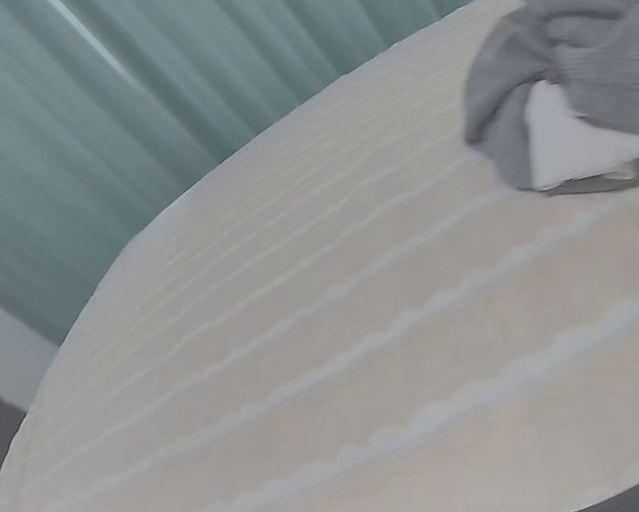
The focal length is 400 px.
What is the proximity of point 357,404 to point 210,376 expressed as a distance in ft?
0.650

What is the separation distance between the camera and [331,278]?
1.196 ft

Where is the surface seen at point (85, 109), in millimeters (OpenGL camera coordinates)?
(-931, 613, -1521)

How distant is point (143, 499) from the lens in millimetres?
312

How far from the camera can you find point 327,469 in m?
0.214

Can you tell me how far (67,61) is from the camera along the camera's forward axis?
1.408 metres

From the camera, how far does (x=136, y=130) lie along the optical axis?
1575 millimetres

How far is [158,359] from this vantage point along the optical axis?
51.0 centimetres

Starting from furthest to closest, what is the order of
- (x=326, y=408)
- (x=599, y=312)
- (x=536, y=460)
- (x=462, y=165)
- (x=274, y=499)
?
1. (x=462, y=165)
2. (x=326, y=408)
3. (x=274, y=499)
4. (x=599, y=312)
5. (x=536, y=460)

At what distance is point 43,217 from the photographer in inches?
71.50

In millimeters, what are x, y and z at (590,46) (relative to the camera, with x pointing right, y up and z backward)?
(168, 147, -221)

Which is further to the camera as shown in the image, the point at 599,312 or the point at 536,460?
the point at 599,312

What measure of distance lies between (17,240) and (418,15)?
2.068m

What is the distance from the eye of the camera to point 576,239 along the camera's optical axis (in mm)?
220

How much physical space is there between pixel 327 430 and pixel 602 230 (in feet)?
0.700

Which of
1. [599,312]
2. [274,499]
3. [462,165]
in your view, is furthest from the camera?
[462,165]

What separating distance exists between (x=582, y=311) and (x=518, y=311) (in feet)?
0.122

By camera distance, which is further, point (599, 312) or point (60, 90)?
point (60, 90)

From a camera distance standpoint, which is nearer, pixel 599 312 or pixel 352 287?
pixel 599 312

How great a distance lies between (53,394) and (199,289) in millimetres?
600

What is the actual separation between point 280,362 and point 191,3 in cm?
142.3

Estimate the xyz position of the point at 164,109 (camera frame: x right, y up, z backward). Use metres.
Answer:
(-0.590, 0.569, -1.525)

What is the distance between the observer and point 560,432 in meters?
0.147
